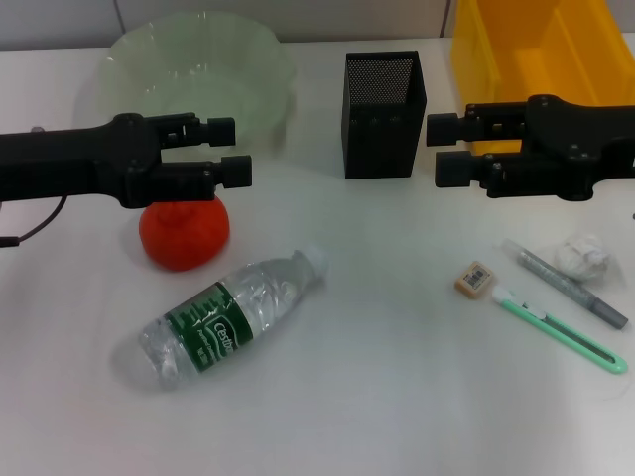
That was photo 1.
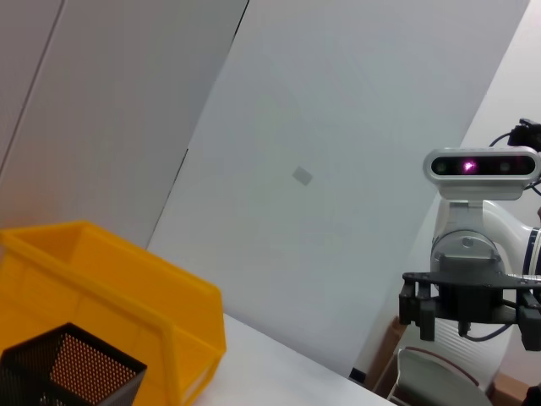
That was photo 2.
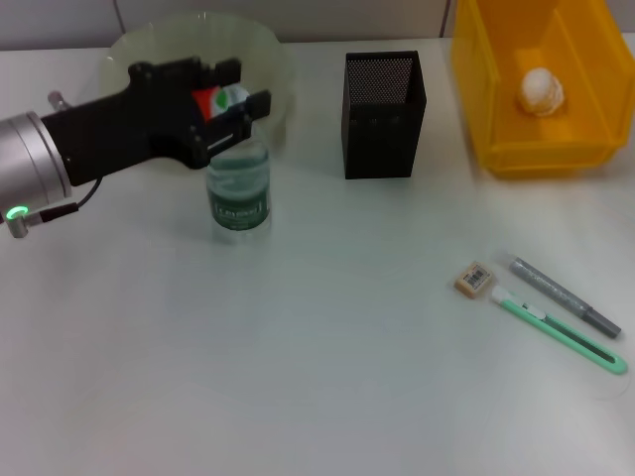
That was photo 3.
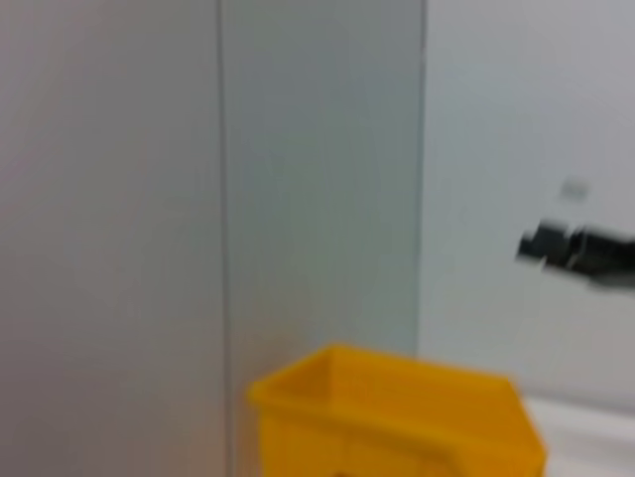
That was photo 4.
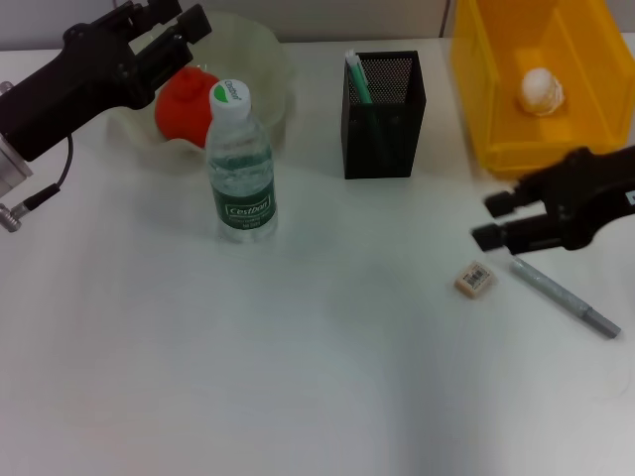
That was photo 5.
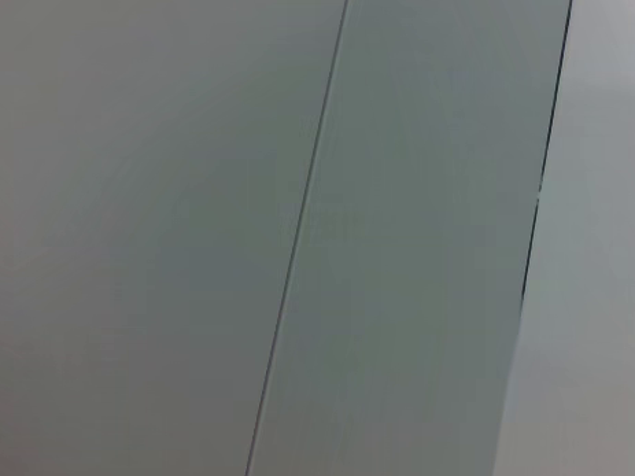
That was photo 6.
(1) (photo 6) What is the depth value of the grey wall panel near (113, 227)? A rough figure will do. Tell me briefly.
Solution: Estimated at 0.44m.
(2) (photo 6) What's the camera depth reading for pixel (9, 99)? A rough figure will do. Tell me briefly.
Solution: Looks like 0.38m.
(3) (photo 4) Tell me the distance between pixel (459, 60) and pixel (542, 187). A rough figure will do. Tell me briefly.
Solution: roughly 0.21m
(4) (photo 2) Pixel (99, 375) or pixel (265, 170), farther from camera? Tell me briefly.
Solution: I'd go with pixel (265, 170).
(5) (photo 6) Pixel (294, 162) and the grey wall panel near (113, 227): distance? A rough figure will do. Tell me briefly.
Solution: They're about 0.17m apart.
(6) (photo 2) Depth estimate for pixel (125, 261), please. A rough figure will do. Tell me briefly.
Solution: 0.59m.
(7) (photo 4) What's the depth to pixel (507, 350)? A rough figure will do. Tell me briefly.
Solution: The depth is 0.85m.
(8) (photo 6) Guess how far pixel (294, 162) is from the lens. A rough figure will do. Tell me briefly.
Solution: 0.57m, roughly.
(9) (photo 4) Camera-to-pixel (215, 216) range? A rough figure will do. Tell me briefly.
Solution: Estimated at 0.52m.
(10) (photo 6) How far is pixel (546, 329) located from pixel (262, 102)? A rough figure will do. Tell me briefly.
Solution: Close to 0.51m.
